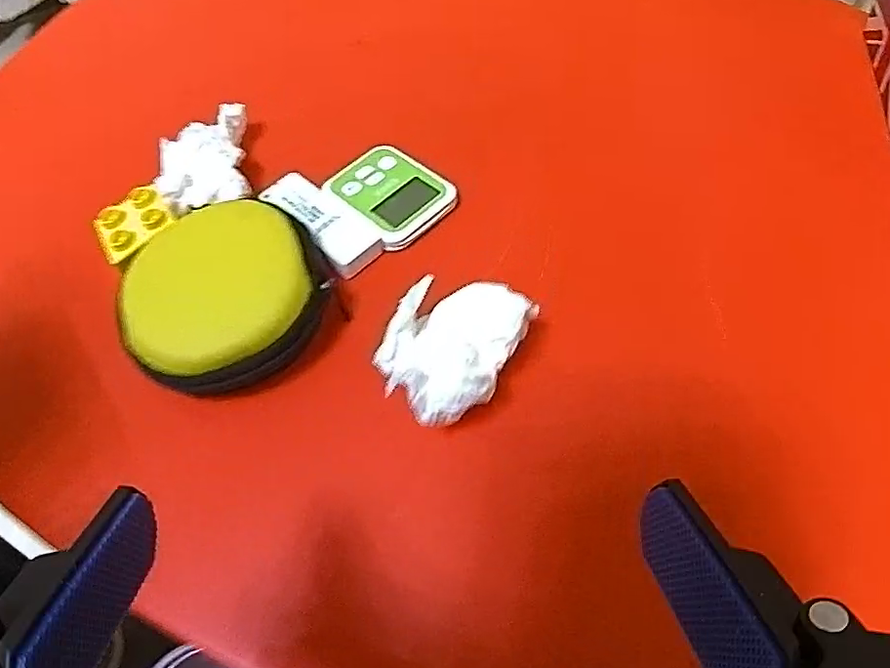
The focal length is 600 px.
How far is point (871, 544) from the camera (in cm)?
14.9
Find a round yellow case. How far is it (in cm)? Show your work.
Location: (222, 299)
Edge pixels: (136, 363), (310, 235)
Apparent size = √((310 - 136)² + (363 - 235)²) = 216 px
Actual size ≈ 7.6 cm
Distance = focal length × actual size / apparent size = 600 × 7.6 / 216 = 21.1 cm
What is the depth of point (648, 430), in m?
0.184
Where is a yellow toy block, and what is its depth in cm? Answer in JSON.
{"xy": [134, 221], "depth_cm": 23.4}
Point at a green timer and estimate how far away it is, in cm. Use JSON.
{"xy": [390, 194], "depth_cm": 24.0}
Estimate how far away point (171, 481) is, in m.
0.192
